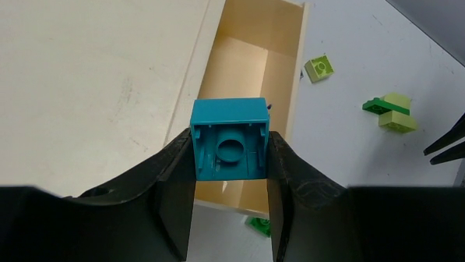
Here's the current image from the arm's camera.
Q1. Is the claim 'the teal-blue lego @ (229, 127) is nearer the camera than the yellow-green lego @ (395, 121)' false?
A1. no

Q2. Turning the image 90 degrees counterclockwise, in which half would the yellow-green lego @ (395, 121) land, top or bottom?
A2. top

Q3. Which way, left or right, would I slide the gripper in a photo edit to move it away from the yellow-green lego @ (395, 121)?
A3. left

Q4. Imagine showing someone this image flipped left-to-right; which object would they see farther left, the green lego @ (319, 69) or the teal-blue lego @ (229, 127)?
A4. the green lego

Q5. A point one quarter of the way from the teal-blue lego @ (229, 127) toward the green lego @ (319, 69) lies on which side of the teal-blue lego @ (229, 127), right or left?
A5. right

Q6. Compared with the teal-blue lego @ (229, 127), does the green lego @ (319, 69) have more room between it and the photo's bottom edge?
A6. yes

